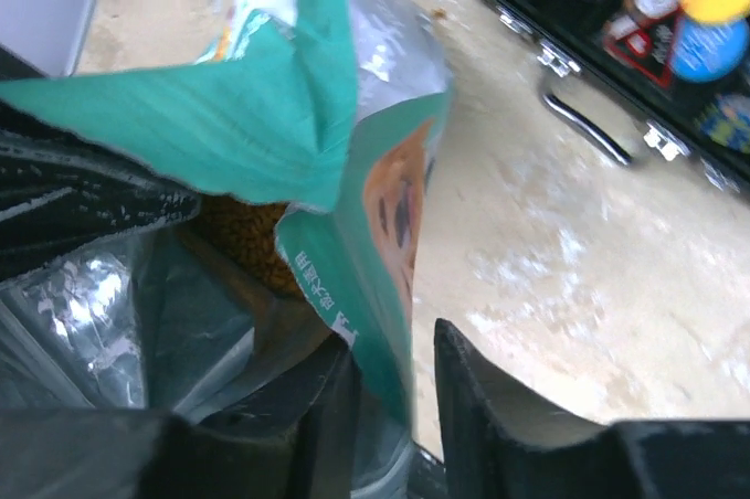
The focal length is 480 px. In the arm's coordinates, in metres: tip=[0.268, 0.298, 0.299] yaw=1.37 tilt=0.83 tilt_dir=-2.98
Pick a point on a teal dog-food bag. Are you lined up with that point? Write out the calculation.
Teal dog-food bag: at (298, 120)
Spot straight below the gripper: (393, 356)
Gap right in the picture ≈ -0.008 m
Gap up in the picture ≈ 0.063 m
Picture right, in the arm's axes = (cos(yaw), sin(yaw)) = (cos(1.37), sin(1.37)) = (0.199, 0.980)
Picture up, in the arm's axes = (-sin(yaw), cos(yaw)) = (-0.980, 0.199)
Move = gap right × picture right + gap up × picture up = -0.008 × (0.199, 0.980) + 0.063 × (-0.980, 0.199) = (-0.063, 0.005) m
New position = tip + move = (0.268, 0.298) + (-0.063, 0.005) = (0.205, 0.303) m
Distance to move = √((-0.063)² + 0.005²) = 0.063 m
Lined up (within 0.02 m)? 0.063 ≥ 0.02, so no
